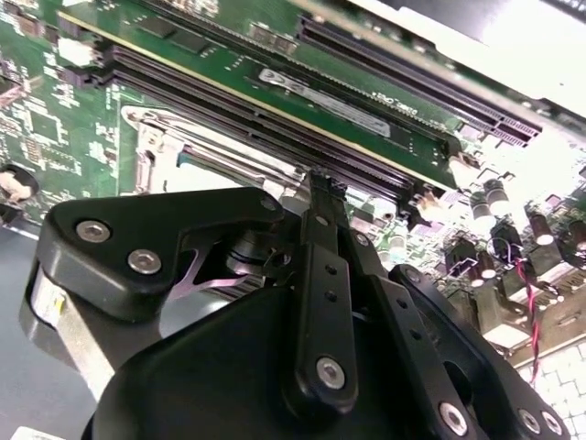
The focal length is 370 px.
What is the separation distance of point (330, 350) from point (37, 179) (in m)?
0.21

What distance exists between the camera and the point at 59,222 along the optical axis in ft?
0.23

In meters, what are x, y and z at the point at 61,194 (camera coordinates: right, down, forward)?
(-0.135, -0.014, 0.212)

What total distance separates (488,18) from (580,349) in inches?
5.97

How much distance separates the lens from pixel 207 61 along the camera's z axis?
0.376 feet

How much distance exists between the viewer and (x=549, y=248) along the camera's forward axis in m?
0.16

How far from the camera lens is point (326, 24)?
11.4 cm

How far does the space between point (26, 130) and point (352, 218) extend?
0.560 feet

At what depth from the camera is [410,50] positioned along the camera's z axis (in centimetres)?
11.5

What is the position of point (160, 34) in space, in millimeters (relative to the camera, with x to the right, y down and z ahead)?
(-42, -59, 116)

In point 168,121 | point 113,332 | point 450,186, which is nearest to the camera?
point 113,332

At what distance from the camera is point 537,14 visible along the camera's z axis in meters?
0.05

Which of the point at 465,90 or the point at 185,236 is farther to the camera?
the point at 465,90

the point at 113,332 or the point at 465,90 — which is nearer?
the point at 113,332

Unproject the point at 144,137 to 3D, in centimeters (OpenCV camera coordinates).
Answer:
(-6.6, -3.6, 16.3)

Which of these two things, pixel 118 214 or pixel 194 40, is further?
pixel 194 40

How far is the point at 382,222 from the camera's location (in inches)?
6.86

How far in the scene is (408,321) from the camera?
0.09 meters

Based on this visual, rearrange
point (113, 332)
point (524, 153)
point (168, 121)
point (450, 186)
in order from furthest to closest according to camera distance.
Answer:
point (168, 121) → point (524, 153) → point (450, 186) → point (113, 332)

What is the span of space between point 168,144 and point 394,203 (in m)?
0.10

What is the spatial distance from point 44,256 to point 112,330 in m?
0.02

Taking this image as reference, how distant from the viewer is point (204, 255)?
0.329ft

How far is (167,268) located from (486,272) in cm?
14.8
